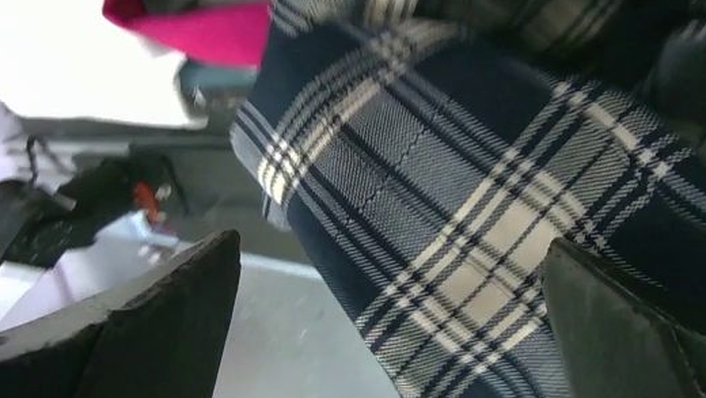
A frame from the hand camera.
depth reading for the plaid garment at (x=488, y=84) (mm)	158
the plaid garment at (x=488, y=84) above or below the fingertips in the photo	above
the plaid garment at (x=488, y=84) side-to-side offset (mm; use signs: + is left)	-30
